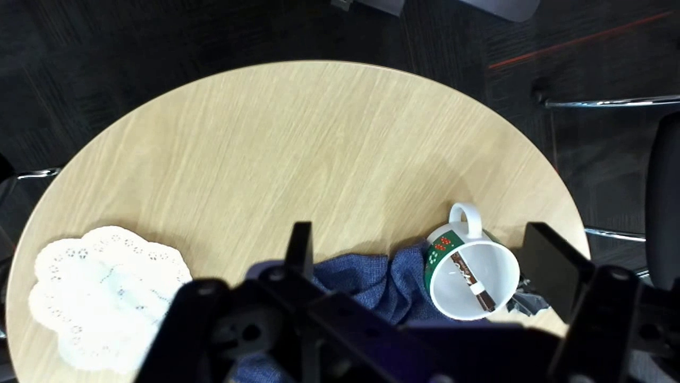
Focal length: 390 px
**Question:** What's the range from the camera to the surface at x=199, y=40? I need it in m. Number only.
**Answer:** 1.066

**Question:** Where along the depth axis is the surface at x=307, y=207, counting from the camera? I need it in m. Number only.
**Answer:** 0.524

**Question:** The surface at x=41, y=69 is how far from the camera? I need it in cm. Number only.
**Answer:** 105.6

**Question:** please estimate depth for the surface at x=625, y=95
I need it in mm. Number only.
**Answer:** 1230

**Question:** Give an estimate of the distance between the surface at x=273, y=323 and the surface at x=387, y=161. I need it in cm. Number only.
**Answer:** 41.3

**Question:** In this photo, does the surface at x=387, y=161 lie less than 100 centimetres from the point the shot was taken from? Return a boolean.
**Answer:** True

